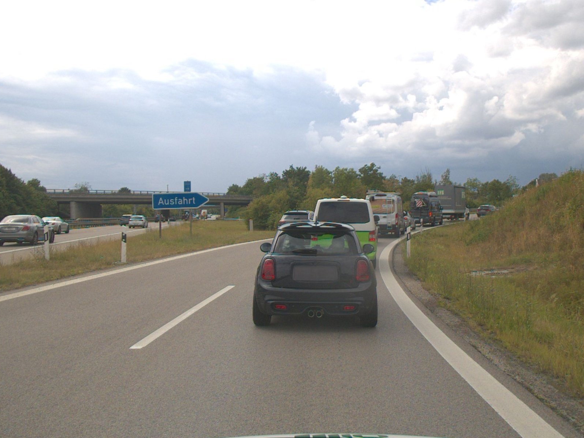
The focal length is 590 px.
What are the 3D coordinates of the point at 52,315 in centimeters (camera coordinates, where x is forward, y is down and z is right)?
(896, 138, -359)

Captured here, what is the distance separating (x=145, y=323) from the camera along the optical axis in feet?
27.8

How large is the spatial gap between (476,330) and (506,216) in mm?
22484

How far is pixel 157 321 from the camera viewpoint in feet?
27.9

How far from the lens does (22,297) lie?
10811 millimetres

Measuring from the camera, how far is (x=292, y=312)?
786cm

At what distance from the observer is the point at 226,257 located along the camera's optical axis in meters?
20.3

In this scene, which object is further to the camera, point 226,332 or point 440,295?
point 440,295

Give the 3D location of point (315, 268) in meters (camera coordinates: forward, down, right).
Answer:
(7.90, 0.63, 0.32)

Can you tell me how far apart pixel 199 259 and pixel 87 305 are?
30.6ft

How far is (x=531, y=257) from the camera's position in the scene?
16.3m

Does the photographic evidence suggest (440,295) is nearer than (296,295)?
No

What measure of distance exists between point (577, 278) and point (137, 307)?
9410 mm

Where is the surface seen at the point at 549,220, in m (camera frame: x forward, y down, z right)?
(19.24, 0.04, 8.52)

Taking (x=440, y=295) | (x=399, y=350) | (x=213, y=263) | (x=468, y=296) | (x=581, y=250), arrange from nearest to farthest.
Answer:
(x=399, y=350) → (x=468, y=296) → (x=440, y=295) → (x=581, y=250) → (x=213, y=263)

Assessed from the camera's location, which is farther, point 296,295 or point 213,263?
point 213,263

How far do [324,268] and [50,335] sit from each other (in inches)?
142

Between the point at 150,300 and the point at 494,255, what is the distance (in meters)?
13.0

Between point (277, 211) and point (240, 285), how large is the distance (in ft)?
192

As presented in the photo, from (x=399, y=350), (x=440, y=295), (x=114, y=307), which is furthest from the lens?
(x=440, y=295)

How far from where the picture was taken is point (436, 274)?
13.9m

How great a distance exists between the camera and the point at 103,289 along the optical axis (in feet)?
39.2

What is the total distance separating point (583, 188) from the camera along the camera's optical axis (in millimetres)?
20226
